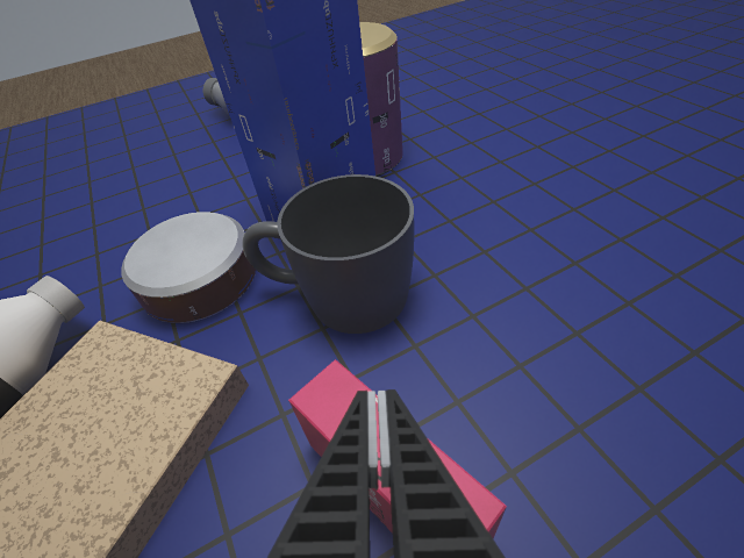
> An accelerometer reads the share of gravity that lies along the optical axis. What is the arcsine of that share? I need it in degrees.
46 deg
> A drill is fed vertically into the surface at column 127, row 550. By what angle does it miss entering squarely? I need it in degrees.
90 deg
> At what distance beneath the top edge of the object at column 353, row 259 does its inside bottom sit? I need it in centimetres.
6.8 centimeters
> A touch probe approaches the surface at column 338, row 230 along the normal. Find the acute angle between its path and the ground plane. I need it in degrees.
6 deg
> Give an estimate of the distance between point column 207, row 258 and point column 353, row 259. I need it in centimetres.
12.0 centimeters
